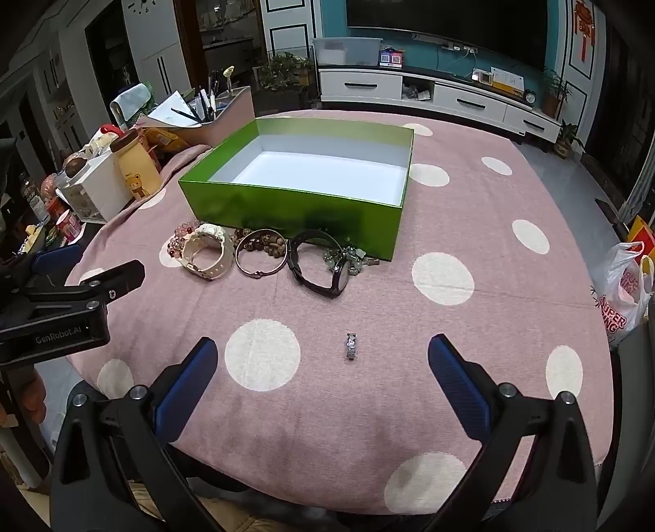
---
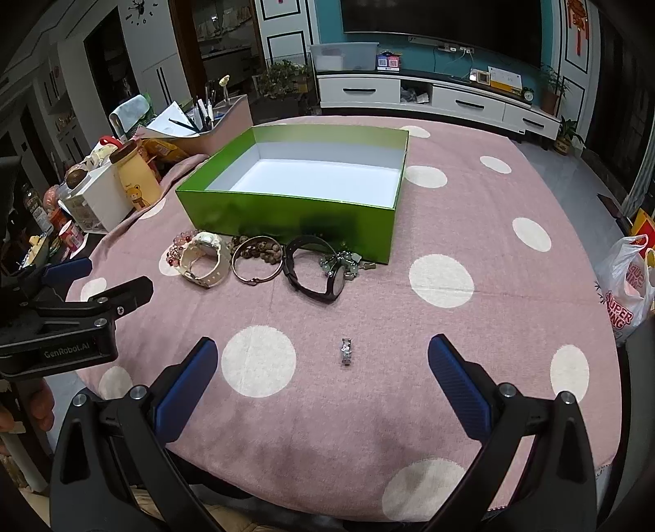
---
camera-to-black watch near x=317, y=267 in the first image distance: 26.9 centimetres
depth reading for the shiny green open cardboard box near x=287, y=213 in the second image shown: 25.1 centimetres
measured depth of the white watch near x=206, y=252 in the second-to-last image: 29.4 centimetres
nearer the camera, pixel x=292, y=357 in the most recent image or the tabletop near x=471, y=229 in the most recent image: pixel x=292, y=357 in the most recent image
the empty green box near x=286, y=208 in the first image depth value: 25.3 centimetres
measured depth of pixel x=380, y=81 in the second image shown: 140.1 centimetres
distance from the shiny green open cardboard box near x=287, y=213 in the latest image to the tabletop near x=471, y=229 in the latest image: 23.0 centimetres
